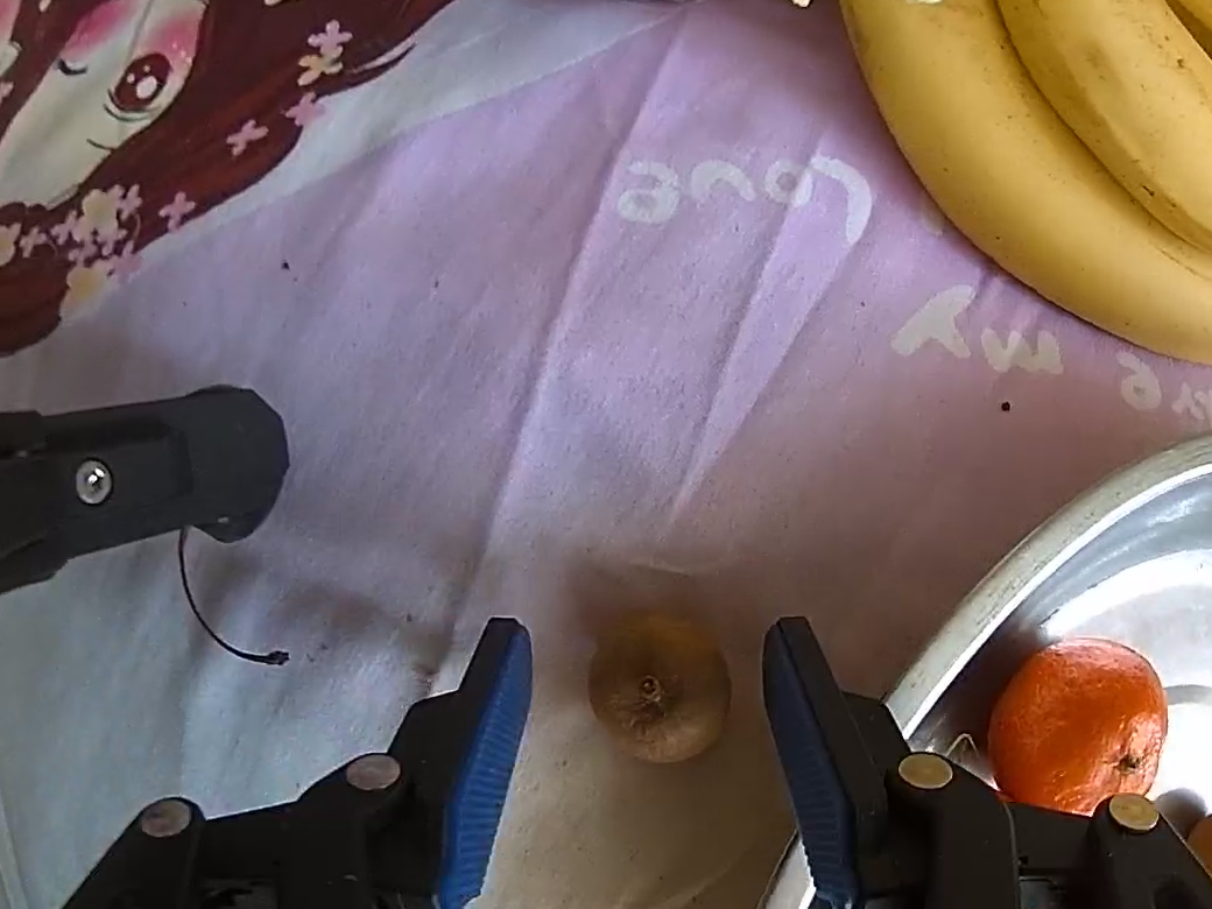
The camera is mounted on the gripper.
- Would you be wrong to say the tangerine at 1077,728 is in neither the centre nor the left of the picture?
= no
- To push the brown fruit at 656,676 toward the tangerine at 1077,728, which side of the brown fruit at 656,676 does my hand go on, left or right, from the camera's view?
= left
